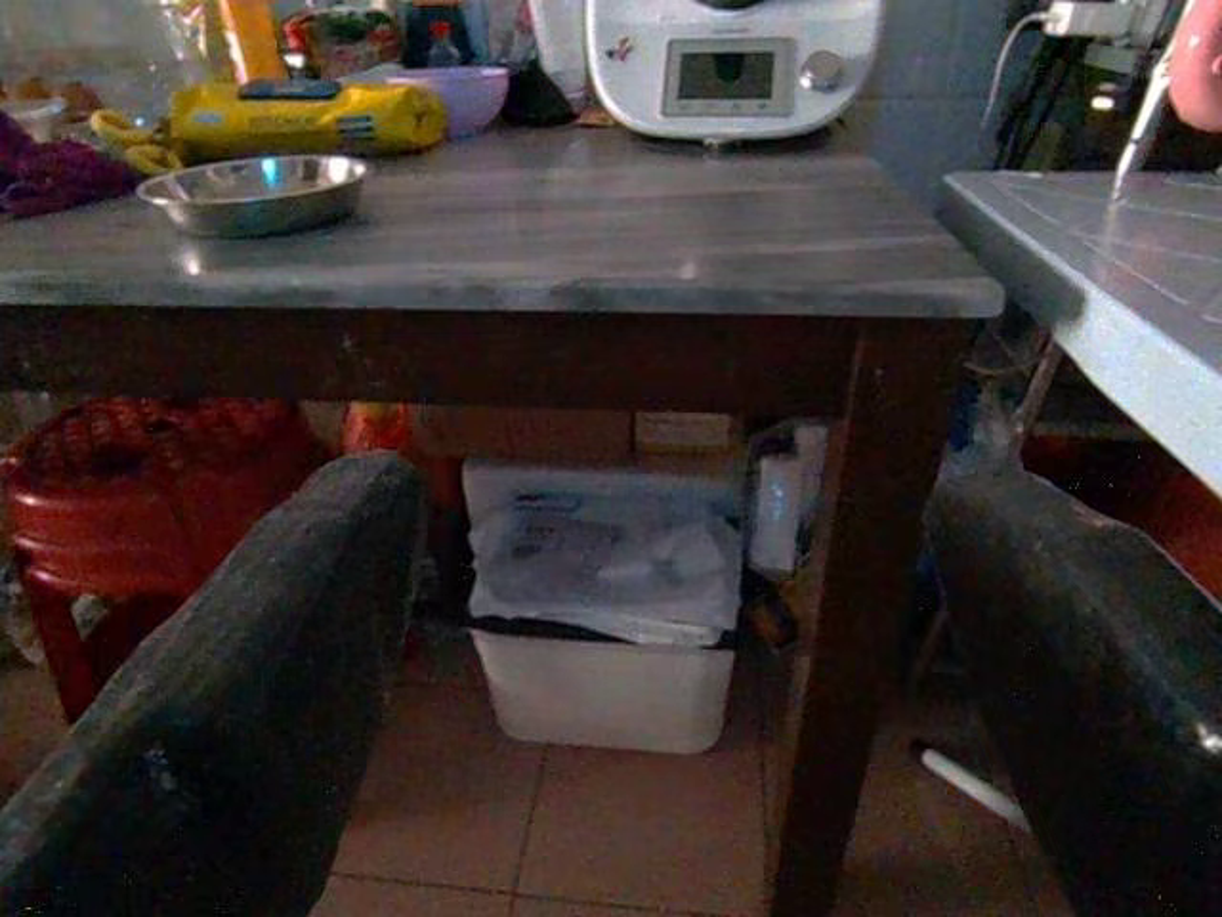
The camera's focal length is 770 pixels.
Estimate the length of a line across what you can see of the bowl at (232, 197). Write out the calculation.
Physical size ≈ 13.5 cm
Edges: (146, 202), (359, 192)
Size in pixels = √((359 - 146)² + (202 - 192)²) = 213 px
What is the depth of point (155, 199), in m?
0.507
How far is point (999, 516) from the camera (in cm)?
8.5
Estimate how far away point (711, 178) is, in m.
0.637
